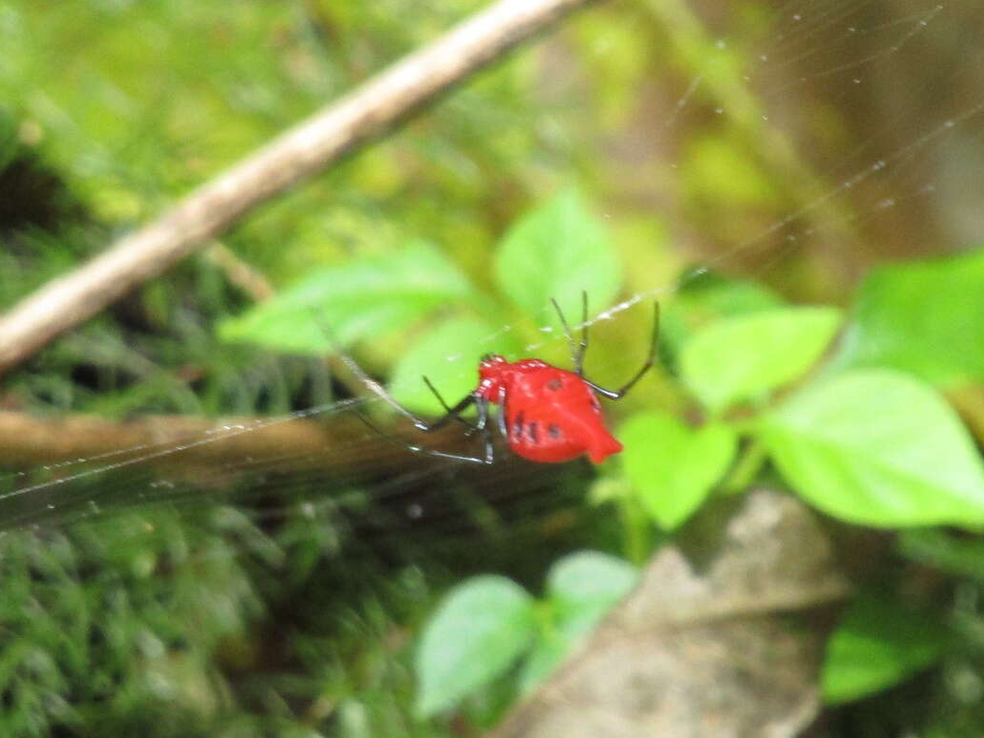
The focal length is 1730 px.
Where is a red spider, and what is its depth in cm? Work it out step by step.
Location: (537, 406)
Opposite edges: (403, 443), (655, 363)
Span in the image = sqrt((655 - 403)**2 + (443 - 363)**2) = 264 px
Real span ~ 1.6 cm
Distance from the camera = focal length * real span / span in the image = 1730 * 1.6 / 264 = 10.5 cm
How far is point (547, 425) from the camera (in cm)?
10.4
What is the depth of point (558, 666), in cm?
13.2
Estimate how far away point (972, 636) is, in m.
0.182
